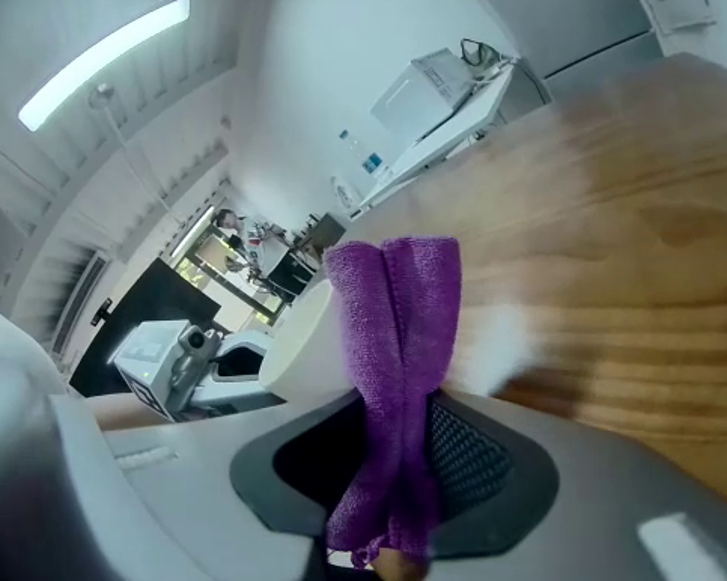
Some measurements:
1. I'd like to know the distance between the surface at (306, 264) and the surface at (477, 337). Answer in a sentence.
Between the surface at (306, 264) and the surface at (477, 337), the distance is 2.177 metres.
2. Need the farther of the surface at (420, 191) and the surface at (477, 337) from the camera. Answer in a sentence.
Of the surface at (420, 191) and the surface at (477, 337), the camera is farther from the surface at (420, 191).
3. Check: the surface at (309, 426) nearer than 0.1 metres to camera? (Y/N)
Y
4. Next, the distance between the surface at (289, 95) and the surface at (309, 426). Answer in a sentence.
The actual distance between the surface at (289, 95) and the surface at (309, 426) is close to 2.877 metres.
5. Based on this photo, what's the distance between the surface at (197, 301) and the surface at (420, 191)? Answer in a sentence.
The real-world distance between the surface at (197, 301) and the surface at (420, 191) is approximately 2.083 metres.
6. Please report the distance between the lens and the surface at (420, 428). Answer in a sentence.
In this image, the depth of the surface at (420, 428) is roughly 0.093 metres.
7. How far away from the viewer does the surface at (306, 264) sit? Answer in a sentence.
Along the camera's viewing axis, the surface at (306, 264) is 2.208 metres out.
